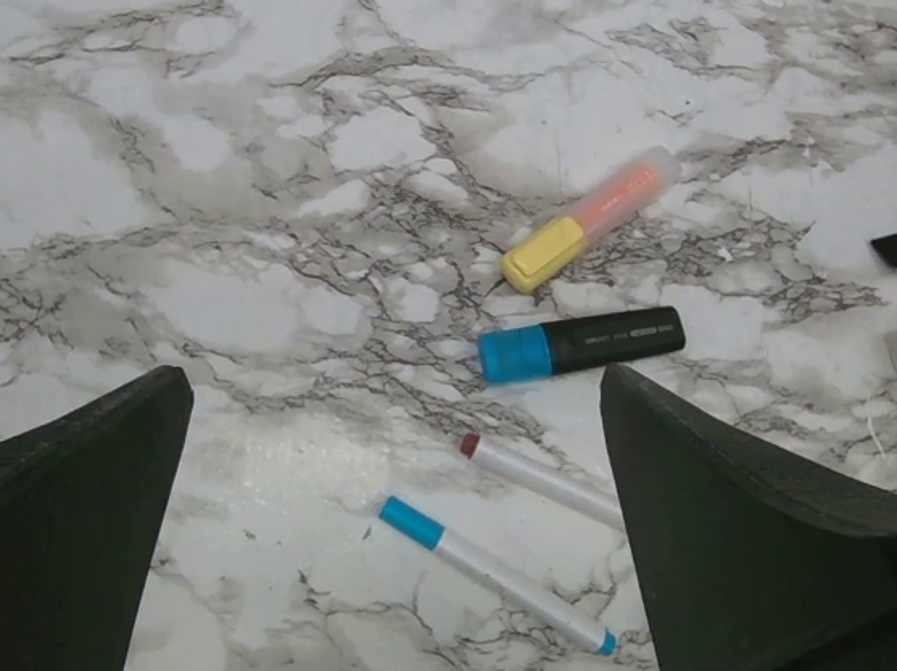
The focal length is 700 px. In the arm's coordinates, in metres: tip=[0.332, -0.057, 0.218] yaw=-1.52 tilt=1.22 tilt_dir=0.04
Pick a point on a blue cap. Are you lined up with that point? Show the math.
Blue cap: pixel (413, 523)
Going straight down, the gripper lands at: (391, 473)
Error right in the picture ≈ 0.011 m
Error up in the picture ≈ -0.024 m
Picture right, in the arm's axes = (cos(yaw), sin(yaw)) = (cos(-1.52), sin(-1.52)) = (0.051, -0.999)
Picture up, in the arm's axes = (-sin(yaw), cos(yaw)) = (0.999, 0.051)
Move = error right * picture right + error up * picture up = 0.011 * (0.051, -0.999) + (-0.024) * (0.999, 0.051) = (-0.023, -0.012) m
Target = tip + move = (0.332, -0.057) + (-0.023, -0.012) = (0.309, -0.069) m
Length of the move = sqrt((-0.023)^2 + (-0.012)^2) = 0.026 m
Lined up (within 0.02 m)? 0.026 >= 0.02, so no
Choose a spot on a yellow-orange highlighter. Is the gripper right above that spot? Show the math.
Yellow-orange highlighter: pixel (591, 218)
Going straight down, the gripper lands at: (391, 473)
Error right in the picture ≈ 0.105 m
Error up in the picture ≈ 0.131 m
Picture right, in the arm's axes = (cos(yaw), sin(yaw)) = (cos(-1.52), sin(-1.52)) = (0.051, -0.999)
Picture up, in the arm's axes = (-sin(yaw), cos(yaw)) = (0.999, 0.051)
Move = error right * picture right + error up * picture up = 0.105 * (0.051, -0.999) + 0.131 * (0.999, 0.051) = (0.136, -0.098) m
Target = tip + move = (0.332, -0.057) + (0.136, -0.098) = (0.468, -0.155) m
Length of the move = sqrt(0.136^2 + (-0.098)^2) = 0.168 m
Lined up (within 0.02 m)? 0.168 >= 0.02, so no
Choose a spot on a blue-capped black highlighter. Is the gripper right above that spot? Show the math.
Blue-capped black highlighter: pixel (580, 345)
Going straight down, the gripper lands at: (391, 473)
Error right in the picture ≈ 0.093 m
Error up in the picture ≈ 0.061 m
Picture right, in the arm's axes = (cos(yaw), sin(yaw)) = (cos(-1.52), sin(-1.52)) = (0.051, -0.999)
Picture up, in the arm's axes = (-sin(yaw), cos(yaw)) = (0.999, 0.051)
Move = error right * picture right + error up * picture up = 0.093 * (0.051, -0.999) + 0.061 * (0.999, 0.051) = (0.066, -0.090) m
Target = tip + move = (0.332, -0.057) + (0.066, -0.090) = (0.398, -0.147) m
Length of the move = sqrt(0.066^2 + (-0.090)^2) = 0.112 m
Lined up (within 0.02 m)? 0.112 >= 0.02, so no
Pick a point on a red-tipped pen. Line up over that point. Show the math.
Red-tipped pen: pixel (537, 480)
Going straight down, the gripper lands at: (391, 473)
Error right in the picture ≈ 0.070 m
Error up in the picture ≈ -0.004 m
Picture right, in the arm's axes = (cos(yaw), sin(yaw)) = (cos(-1.52), sin(-1.52)) = (0.051, -0.999)
Picture up, in the arm's axes = (-sin(yaw), cos(yaw)) = (0.999, 0.051)
Move = error right * picture right + error up * picture up = 0.070 * (0.051, -0.999) + (-0.004) * (0.999, 0.051) = (0.000, -0.070) m
Target = tip + move = (0.332, -0.057) + (0.000, -0.070) = (0.332, -0.127) m
Length of the move = sqrt(0.000^2 + (-0.070)^2) = 0.070 m
Lined up to begin with (within 0.02 m)? 0.070 >= 0.02, so no
